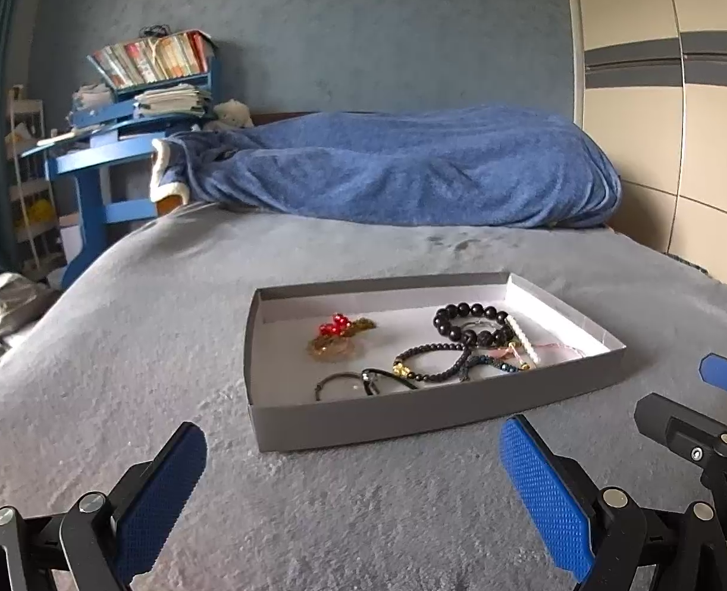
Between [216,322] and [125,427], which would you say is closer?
[125,427]

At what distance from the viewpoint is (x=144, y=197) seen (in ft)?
5.278

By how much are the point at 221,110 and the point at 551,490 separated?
1.737 meters

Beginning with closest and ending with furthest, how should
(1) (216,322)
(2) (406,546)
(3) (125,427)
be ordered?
(2) (406,546)
(3) (125,427)
(1) (216,322)

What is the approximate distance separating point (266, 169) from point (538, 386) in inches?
35.11

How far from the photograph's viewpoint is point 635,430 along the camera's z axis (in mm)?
204

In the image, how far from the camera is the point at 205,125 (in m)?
1.408

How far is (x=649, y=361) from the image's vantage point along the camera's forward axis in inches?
11.37

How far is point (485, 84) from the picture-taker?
1609 mm

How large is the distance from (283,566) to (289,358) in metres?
0.181

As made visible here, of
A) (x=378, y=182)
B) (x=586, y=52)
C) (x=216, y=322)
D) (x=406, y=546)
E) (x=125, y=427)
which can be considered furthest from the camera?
(x=586, y=52)

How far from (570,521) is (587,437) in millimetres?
183

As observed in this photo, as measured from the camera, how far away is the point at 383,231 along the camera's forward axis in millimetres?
764

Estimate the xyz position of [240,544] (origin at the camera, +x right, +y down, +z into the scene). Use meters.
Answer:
(-0.058, 0.117, 0.137)

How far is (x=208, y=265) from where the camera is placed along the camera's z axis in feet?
1.719

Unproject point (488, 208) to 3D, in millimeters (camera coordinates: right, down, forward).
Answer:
(335, -237, 932)

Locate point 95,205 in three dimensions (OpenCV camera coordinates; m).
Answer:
(-1.331, -0.478, 1.438)

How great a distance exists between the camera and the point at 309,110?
157.1cm

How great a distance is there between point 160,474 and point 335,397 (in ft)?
0.587

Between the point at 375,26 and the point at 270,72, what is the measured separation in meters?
0.562

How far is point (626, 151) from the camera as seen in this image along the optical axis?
1.367 metres

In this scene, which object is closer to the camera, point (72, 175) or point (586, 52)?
point (72, 175)
